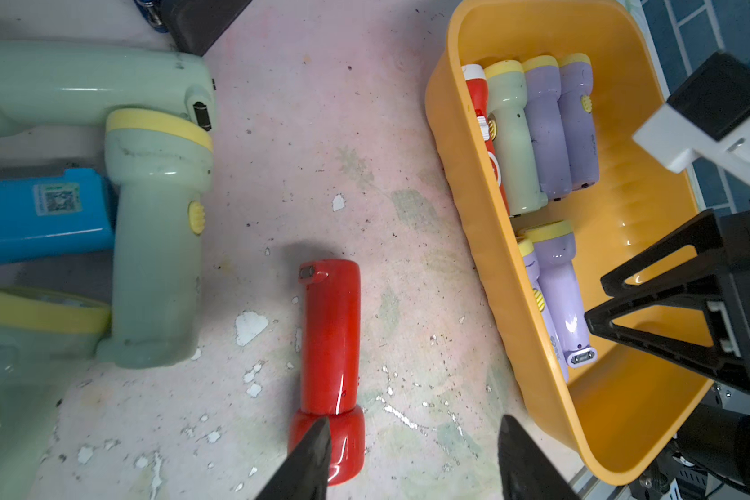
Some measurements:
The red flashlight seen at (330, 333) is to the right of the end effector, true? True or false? false
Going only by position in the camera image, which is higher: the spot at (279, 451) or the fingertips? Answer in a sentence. In the camera image, the fingertips appear higher than the spot at (279, 451).
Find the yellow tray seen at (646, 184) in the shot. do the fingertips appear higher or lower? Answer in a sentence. In the shot, the fingertips appear lower than the yellow tray seen at (646, 184).
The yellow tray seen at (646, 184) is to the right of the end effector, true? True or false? true
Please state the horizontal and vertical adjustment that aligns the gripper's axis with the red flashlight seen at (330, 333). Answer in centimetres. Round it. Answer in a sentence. The in-plane displacement from the gripper axis to the red flashlight seen at (330, 333) amounts to 5 centimetres to the left and 4 centimetres down.
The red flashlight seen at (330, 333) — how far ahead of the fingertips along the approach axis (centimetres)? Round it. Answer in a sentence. The forward offset of the red flashlight seen at (330, 333) from the gripper's fingertips along the approach axis is 8 centimetres.
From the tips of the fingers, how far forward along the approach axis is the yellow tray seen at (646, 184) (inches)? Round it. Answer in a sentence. Ignoring sideways offset, the yellow tray seen at (646, 184) is ahead of the fingertips along the approach axis by 10 inches.
